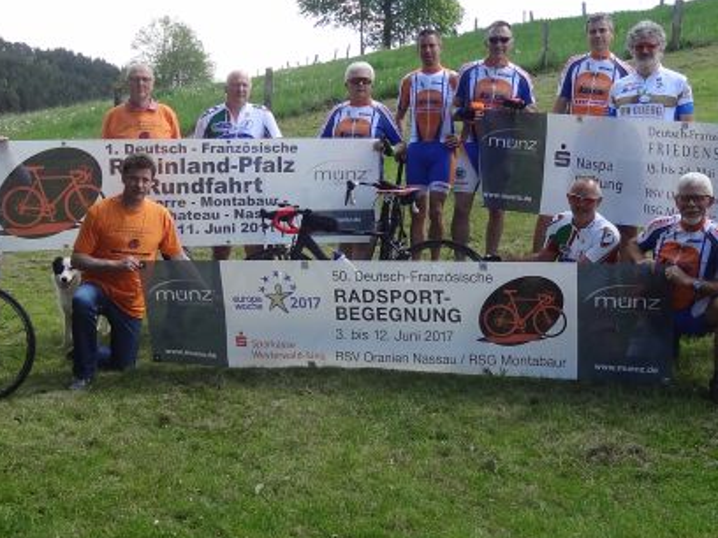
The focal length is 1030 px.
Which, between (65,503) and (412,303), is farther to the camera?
(412,303)

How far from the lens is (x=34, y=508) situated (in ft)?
17.3

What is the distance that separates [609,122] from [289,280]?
2.82 meters

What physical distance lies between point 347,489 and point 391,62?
28.2 m

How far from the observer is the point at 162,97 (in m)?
27.9

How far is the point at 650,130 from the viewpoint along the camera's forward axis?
7.98 metres

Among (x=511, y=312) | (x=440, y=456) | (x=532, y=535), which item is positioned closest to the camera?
(x=532, y=535)

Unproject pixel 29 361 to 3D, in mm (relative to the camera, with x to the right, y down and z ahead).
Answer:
(-2246, 630, 7063)

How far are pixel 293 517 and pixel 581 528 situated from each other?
1460 mm

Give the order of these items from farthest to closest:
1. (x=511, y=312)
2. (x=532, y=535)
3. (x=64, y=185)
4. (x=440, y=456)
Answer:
(x=64, y=185), (x=511, y=312), (x=440, y=456), (x=532, y=535)

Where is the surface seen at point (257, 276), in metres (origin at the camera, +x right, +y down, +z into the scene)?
(-0.73, 0.06, 7.50)

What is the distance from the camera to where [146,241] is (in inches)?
291

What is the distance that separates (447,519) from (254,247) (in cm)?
433

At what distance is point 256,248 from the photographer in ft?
29.8

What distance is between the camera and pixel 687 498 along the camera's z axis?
220 inches

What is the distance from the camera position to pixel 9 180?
8.58 m

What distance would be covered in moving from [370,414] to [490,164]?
269 cm

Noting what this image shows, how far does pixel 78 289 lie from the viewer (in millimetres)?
7374

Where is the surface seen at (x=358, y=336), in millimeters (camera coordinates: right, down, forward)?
(-5, 494, 7507)

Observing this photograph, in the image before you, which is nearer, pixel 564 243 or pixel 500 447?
pixel 500 447

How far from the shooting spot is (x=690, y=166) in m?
7.82

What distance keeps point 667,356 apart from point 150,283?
3.71 metres
